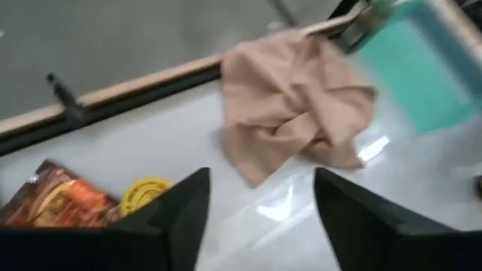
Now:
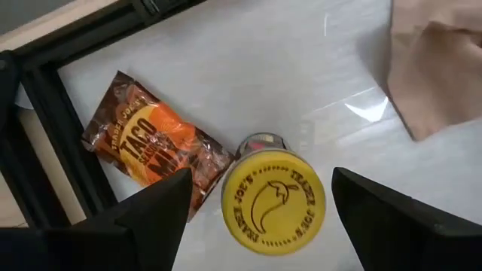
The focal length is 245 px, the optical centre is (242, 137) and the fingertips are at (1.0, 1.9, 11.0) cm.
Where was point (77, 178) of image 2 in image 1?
out of view
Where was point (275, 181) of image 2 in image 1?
[150, 190]
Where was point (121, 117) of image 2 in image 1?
[42, 192]
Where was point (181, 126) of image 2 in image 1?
[93, 194]
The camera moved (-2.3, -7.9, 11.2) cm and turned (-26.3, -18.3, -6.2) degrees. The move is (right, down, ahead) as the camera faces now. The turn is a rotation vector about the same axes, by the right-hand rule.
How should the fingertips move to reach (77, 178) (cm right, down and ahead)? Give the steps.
In image 1: out of view, so can't triangulate
Depth ≈ 20.9 cm
Right of the camera ≈ -14.3 cm
Down from the camera ≈ 3.6 cm
From the fingertips = (right, down, depth) − fingertips = (-14.3, 3.6, 20.9) − (1.0, 1.9, 11.0) = (-15.3, 1.7, 9.9) cm
Between the fingers? no
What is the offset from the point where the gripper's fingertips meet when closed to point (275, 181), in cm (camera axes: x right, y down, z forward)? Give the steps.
In image 1: (150, 190)
Lens distortion: small
Corrected for the turn = (150, 190) rotated by (26.3, 18.3, 6.2) degrees = (234, 69)
Disparity in y = 69 − 181 = -112 px
Pixels from centre = 69 − 137 = -68 px
Depth = (focal length × move down − pixels from centre × move ahead) ÷ disparity = (245 × (-7.9) − (-68) × 11.2) ÷ (-112) = (-1935.5 − (-761.6)) ÷ (-112) = -1173.9 ÷ (-112) = 10.5 cm
Right of the camera = (x − centre x) × depth ÷ focal length = (275 − 242) × 10.5 ÷ 245 = 1.4 cm
Down from the camera = (y − centre y) × depth ÷ focal length = (181 − 137) × 10.5 ÷ 245 = 1.9 cm
From the fingertips = (right, down, depth) − fingertips = (1.4, 1.9, 10.5) − (1.0, 1.9, 11.0) = (0.4, 0.0, -0.5) cm
Between the fingers? yes
